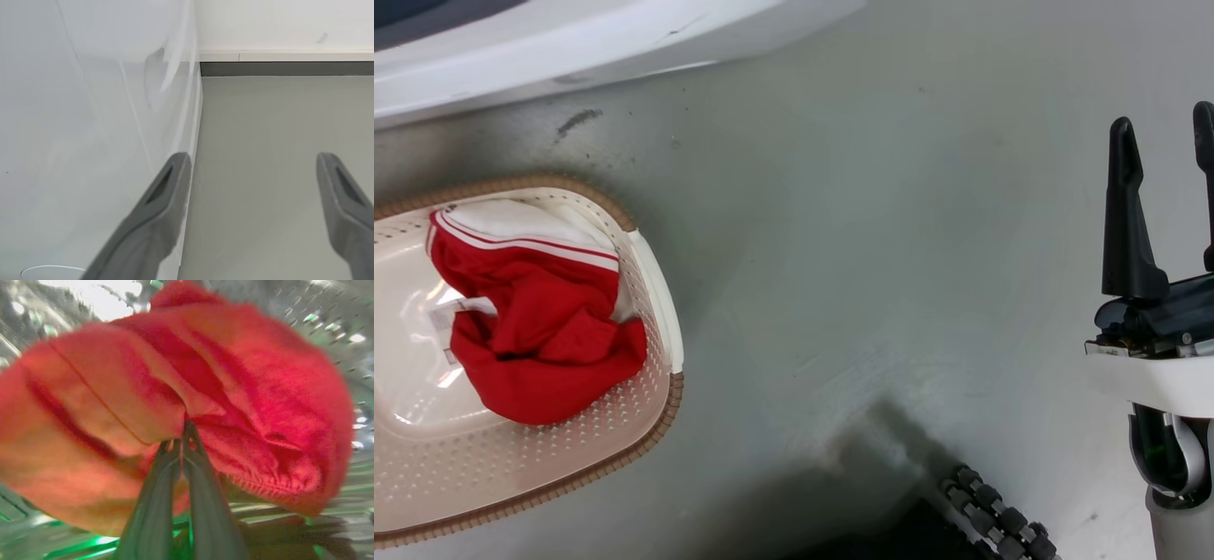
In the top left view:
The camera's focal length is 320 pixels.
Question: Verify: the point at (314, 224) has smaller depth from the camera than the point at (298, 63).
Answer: Yes

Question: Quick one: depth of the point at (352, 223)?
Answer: ~0.077 meters

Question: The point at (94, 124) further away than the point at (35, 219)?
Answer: No

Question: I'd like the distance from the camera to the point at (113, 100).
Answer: ~0.239 meters

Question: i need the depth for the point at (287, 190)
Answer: ~0.576 meters

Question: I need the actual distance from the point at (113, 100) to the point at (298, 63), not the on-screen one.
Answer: ~0.694 meters

